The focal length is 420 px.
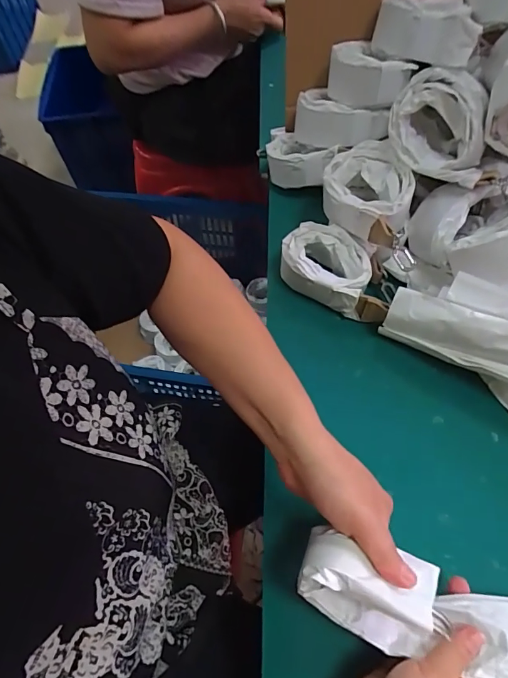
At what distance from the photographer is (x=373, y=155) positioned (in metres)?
0.495

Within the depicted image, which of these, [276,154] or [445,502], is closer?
[445,502]

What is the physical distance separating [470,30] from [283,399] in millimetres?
420

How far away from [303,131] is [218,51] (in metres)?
0.419

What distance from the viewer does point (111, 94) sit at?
122.1 centimetres

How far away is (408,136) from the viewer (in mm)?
459

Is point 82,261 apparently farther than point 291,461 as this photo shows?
No

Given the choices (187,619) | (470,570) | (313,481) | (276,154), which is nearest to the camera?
(313,481)

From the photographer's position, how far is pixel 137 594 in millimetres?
252

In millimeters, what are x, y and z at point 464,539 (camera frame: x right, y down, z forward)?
(186, 178, 378)

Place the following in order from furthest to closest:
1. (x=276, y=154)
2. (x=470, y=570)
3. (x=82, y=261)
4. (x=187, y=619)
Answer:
(x=276, y=154), (x=187, y=619), (x=470, y=570), (x=82, y=261)

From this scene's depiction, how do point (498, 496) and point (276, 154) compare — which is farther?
point (276, 154)

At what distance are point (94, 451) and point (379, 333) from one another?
33.3 centimetres

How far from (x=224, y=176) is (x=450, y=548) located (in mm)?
942

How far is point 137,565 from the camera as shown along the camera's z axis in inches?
10.05

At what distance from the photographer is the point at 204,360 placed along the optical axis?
351 mm

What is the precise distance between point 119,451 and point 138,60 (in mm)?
782

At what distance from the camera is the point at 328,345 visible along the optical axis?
1.573ft

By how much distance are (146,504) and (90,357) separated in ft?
0.332

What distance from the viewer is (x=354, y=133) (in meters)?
0.548

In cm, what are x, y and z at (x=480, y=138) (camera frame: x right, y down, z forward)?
(22.2, -19.7, 42.6)

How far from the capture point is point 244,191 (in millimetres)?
1075

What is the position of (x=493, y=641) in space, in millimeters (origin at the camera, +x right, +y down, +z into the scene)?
(169, 214, 301)
